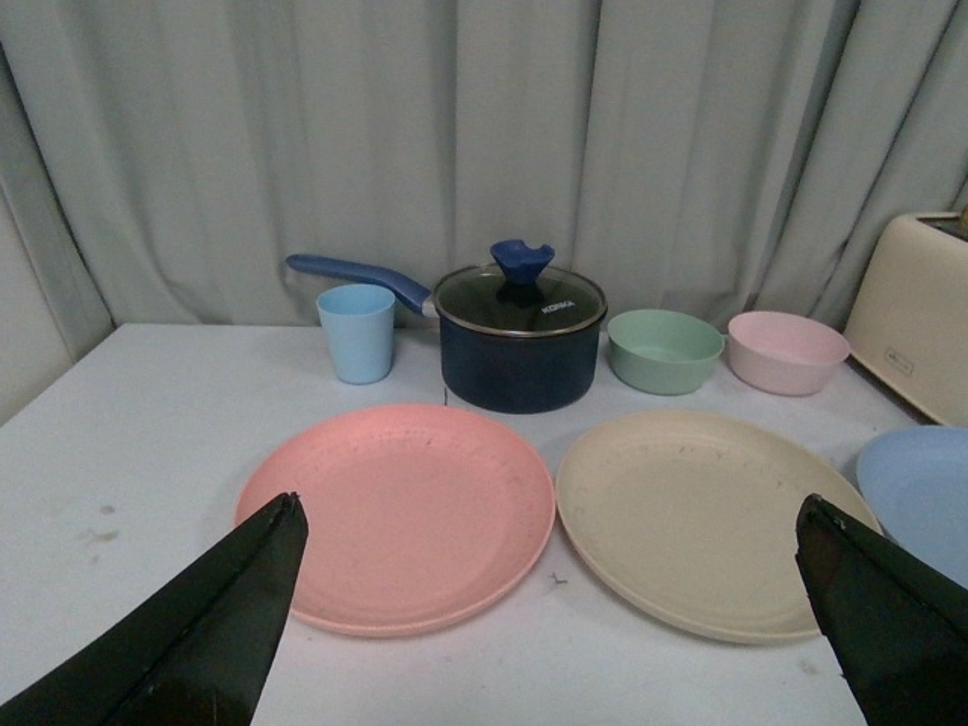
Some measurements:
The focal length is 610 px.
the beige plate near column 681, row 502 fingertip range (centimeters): 40
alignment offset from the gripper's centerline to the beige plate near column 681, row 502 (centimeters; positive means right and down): [+14, +25]
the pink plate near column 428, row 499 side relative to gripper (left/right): left
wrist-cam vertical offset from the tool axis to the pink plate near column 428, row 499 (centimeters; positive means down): +25
